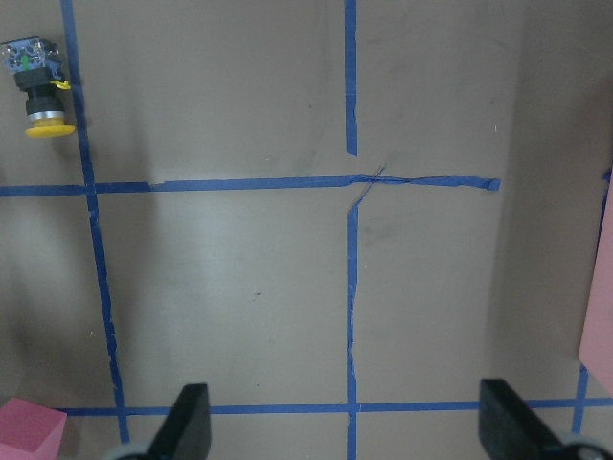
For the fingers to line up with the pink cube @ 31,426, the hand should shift 11.2 inches left.
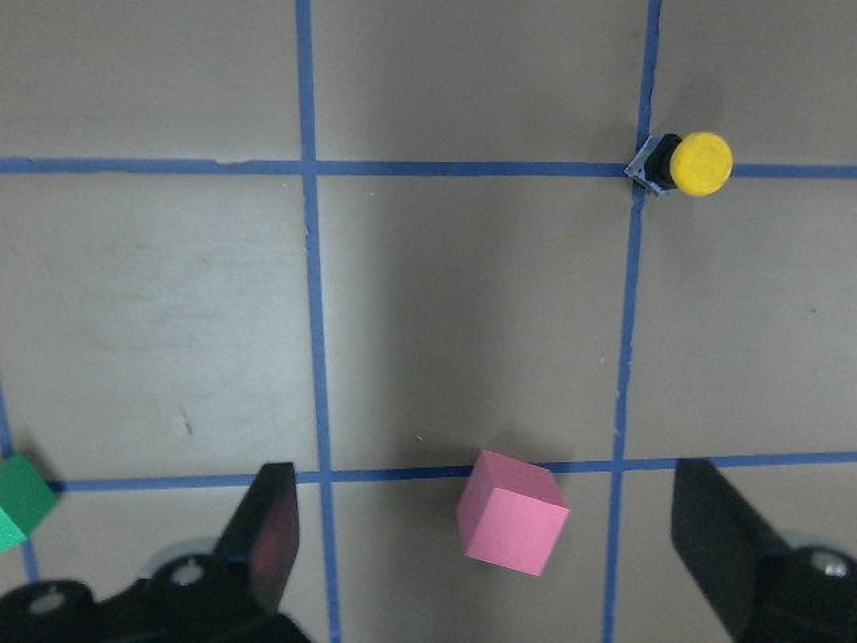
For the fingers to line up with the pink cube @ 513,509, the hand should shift 1.4 inches right.
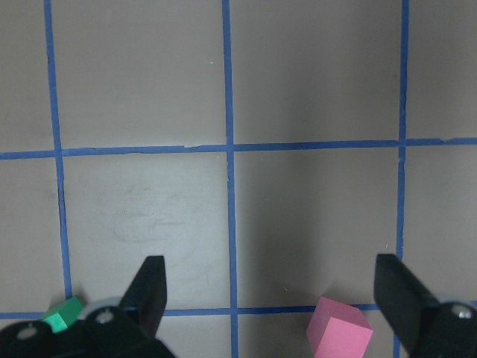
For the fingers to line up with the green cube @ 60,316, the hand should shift 10.1 inches left.
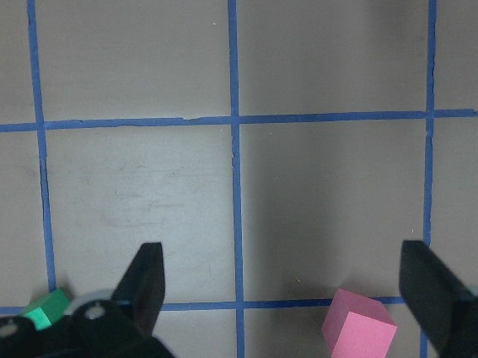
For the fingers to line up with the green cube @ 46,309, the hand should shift 10.1 inches left.
